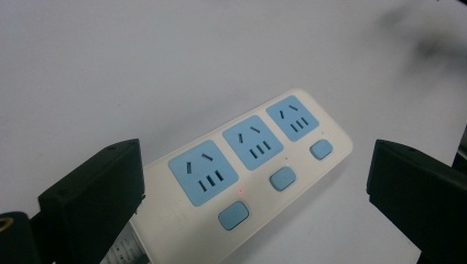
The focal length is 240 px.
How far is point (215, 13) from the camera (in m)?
0.28
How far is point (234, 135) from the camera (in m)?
0.17
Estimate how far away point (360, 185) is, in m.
0.21
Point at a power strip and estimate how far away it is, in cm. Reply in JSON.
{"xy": [223, 184], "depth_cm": 15.5}
